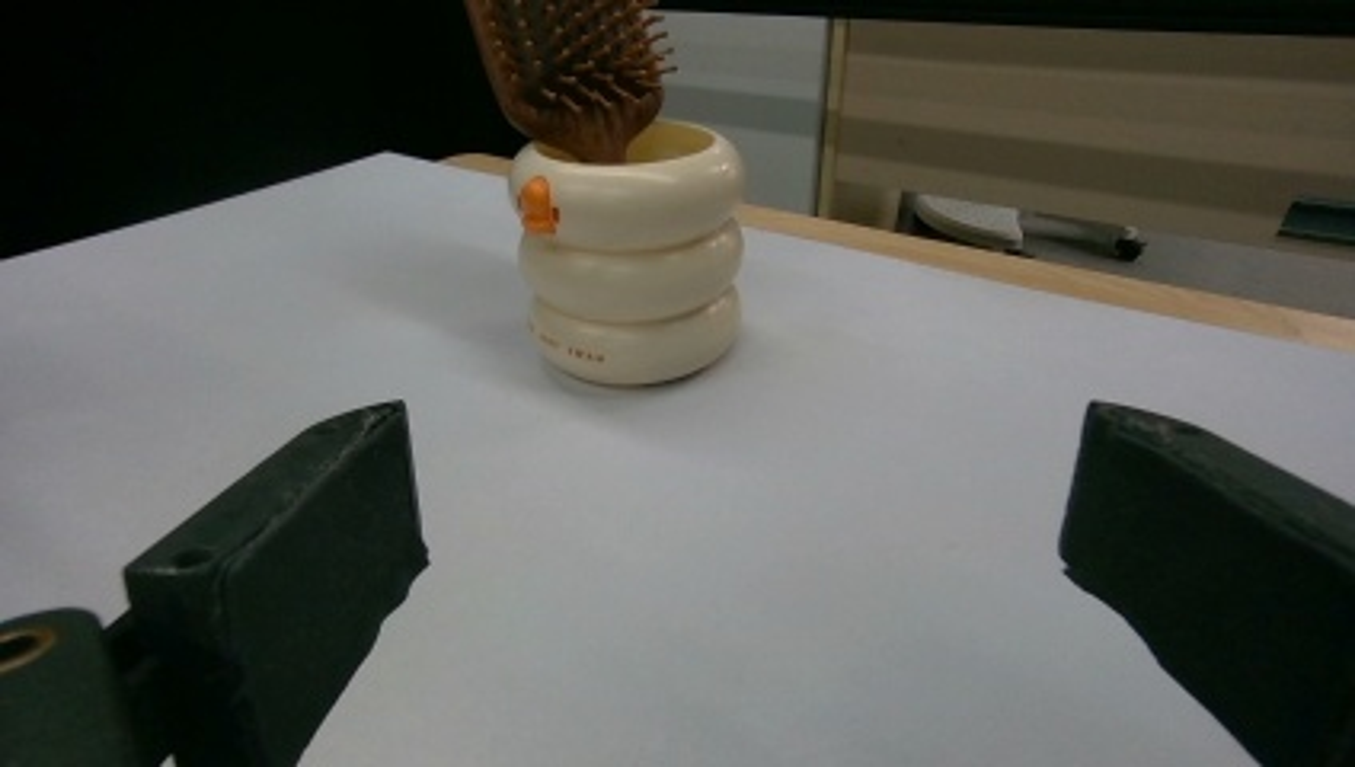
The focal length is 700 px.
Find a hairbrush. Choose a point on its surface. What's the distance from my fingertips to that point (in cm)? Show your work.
Where the fingertips would meet: at (731, 423), depth ≈ 11.2 cm
Hairbrush: at (576, 71), depth ≈ 28.6 cm
Forward = object depth - fingertip depth = 28.6 - 11.2 = 17.4 cm
Right of the fingertips ≈ -5.0 cm
Down from the fingertips ≈ -13.5 cm
Distance = sqrt(forward^2 + right^2 + down^2) = sqrt(17.4^2 + (-5.0)^2 + (-13.5)^2) = 22.6 cm
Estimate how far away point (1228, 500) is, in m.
0.070
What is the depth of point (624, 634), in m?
0.206
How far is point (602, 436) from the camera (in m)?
0.287
